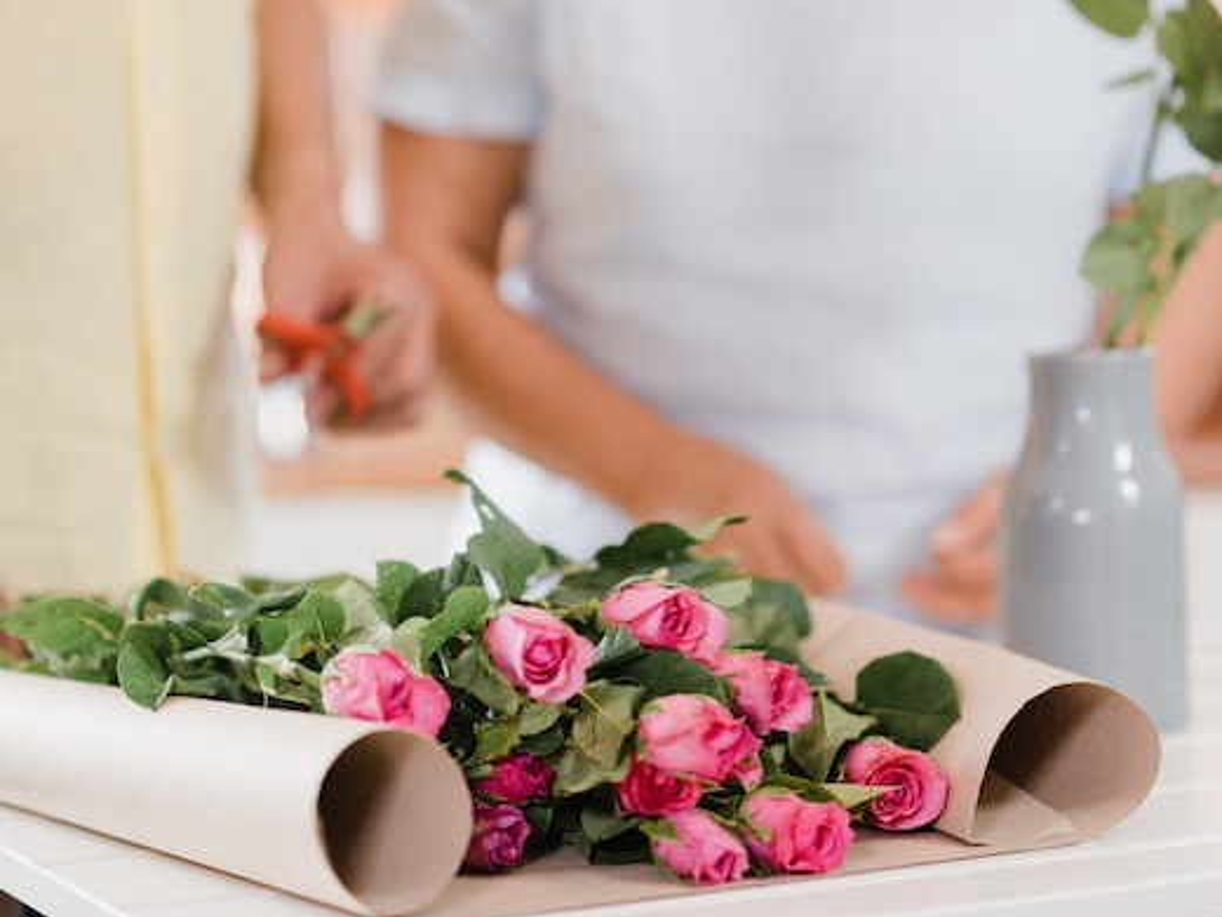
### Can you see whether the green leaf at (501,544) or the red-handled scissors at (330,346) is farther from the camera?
The red-handled scissors

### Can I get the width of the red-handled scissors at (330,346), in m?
0.055 meters

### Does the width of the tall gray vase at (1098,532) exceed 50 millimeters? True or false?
True

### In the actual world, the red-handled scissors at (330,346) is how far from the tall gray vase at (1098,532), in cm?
54.0 centimeters

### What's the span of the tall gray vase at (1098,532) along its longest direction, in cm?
20.9 centimeters

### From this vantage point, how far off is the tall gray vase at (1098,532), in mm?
1896 millimeters

